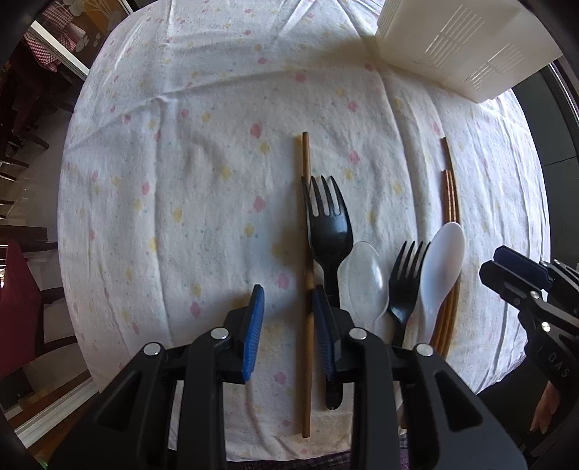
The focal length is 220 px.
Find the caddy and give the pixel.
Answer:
(463, 43)

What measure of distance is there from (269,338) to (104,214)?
0.158 m

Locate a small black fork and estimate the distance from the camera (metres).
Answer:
[405,285], 0.129 metres

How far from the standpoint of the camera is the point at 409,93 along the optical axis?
133 mm

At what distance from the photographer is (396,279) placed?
0.130 metres

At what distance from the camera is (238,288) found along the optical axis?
13.3cm

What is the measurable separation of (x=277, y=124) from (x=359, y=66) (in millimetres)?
91

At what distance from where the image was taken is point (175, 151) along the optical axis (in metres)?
0.133

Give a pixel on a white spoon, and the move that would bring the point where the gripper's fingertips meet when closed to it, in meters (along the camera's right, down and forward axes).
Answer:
(443,263), offset (0.103, -0.018, -0.011)

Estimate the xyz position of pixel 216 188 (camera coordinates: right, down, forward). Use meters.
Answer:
(-0.044, -0.031, 0.133)

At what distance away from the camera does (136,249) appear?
5.16 inches

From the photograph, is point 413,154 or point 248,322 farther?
point 413,154

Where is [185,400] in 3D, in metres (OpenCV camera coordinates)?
(-0.028, 0.045, 0.044)

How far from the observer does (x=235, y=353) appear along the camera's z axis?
7.0 cm

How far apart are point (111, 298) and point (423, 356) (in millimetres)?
201

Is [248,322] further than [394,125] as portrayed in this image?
No

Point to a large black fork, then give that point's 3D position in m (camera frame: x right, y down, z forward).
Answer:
(327, 231), at (0.023, -0.003, 0.123)

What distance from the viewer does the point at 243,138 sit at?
13.4cm

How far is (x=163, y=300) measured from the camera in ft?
0.432

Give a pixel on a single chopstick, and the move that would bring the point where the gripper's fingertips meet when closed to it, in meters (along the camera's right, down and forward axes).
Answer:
(305, 155), offset (0.012, -0.086, 0.002)

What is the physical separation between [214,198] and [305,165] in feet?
0.199

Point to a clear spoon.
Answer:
[362,278]
